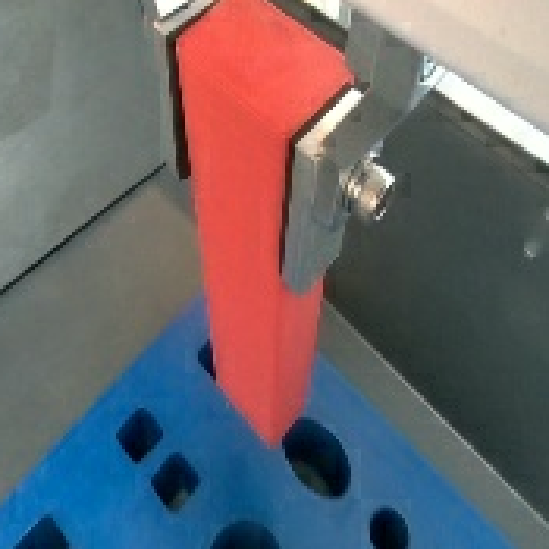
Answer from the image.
Compute the depth of the spot at pixel [443, 142] in camera coordinates.
A. 12.7 in B. 21.1 in
A

How far does the spot at pixel [76, 371] lie from the point of view of this shot?
A. 8.4 in B. 14.4 in
B

Work out how much farther the spot at pixel [500, 255] lies from the camera than the spot at pixel [265, 243] does.
A. 15.5 in B. 23.1 in C. 10.4 in D. 7.0 in
D

Estimate depth: the spot at pixel [296, 218].
A. 3.0 in B. 1.9 in C. 4.8 in
C

Estimate how far from the lens the spot at pixel [368, 127] is.
A. 7.2 in B. 4.3 in
B

depth of the spot at pixel [17, 277]
A. 2.0 in B. 3.9 in C. 15.7 in D. 7.8 in
C

